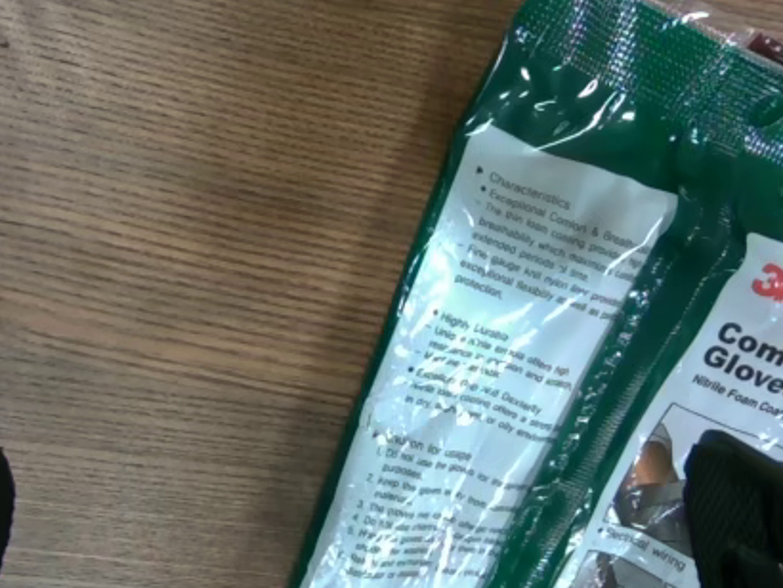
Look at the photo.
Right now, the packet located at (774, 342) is 120 millimeters from the gripper tips.
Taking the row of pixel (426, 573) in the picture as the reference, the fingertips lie above it.
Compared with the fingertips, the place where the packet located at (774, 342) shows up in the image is higher.
